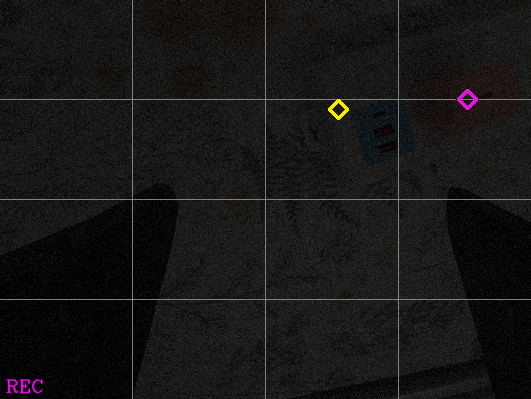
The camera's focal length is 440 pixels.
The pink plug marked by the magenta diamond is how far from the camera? 22.8 cm.
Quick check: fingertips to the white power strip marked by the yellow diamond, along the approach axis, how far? 9.6 cm.
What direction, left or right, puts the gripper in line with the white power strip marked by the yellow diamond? Right.
